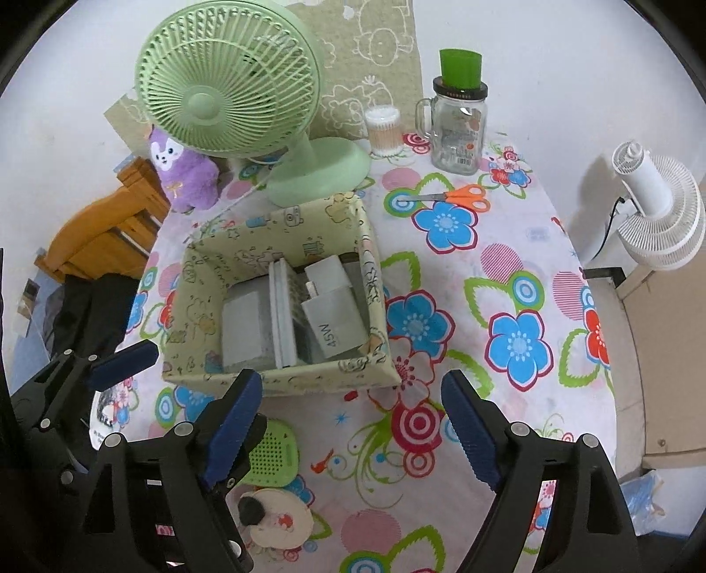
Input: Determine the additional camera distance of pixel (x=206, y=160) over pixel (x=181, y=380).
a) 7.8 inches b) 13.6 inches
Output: a) 7.8 inches
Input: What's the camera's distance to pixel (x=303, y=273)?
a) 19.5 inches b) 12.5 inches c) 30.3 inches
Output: b) 12.5 inches
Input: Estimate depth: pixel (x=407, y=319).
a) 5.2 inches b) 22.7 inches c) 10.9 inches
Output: c) 10.9 inches
